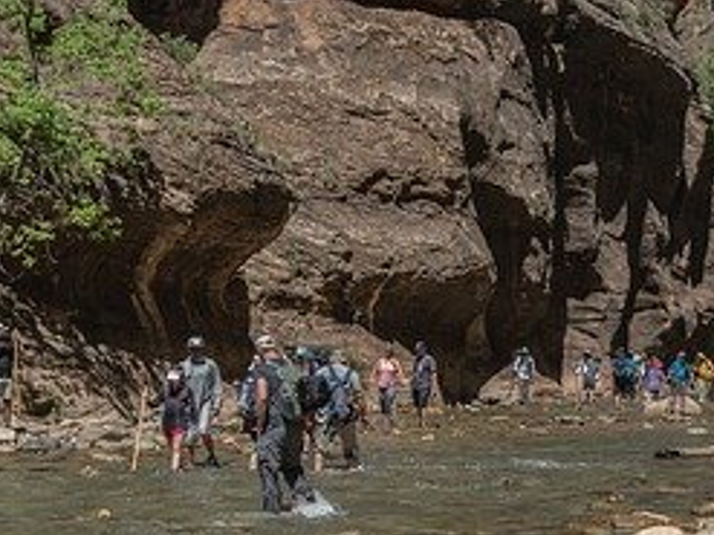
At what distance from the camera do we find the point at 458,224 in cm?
3543

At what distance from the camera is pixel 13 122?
2397 centimetres

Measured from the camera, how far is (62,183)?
2467 centimetres

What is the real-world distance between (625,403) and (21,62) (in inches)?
795

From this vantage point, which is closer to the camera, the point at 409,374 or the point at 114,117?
the point at 114,117

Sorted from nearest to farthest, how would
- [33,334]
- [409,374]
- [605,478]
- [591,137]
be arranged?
[605,478] < [33,334] < [409,374] < [591,137]

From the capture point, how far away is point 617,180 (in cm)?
4394

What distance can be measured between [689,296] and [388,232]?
632 inches

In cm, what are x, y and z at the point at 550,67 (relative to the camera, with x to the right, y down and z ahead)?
(575, -590, 4091)

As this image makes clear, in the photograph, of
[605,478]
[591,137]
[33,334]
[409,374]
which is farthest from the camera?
[591,137]

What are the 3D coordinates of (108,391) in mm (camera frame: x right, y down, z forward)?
(-4451, 2278, 25656)

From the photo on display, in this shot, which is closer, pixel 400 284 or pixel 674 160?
pixel 400 284

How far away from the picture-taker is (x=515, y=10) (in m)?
39.4

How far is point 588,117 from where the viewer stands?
141 ft

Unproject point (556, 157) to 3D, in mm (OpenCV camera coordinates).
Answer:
(6079, -3354, 41889)

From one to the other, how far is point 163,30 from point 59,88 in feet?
26.8

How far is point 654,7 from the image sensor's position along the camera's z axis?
46233 mm

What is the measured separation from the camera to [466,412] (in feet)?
109

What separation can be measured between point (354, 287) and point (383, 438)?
8529mm

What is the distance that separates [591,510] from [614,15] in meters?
31.4

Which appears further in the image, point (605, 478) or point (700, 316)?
point (700, 316)

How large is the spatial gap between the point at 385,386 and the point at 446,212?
26.7ft

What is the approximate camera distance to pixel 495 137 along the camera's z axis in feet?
125
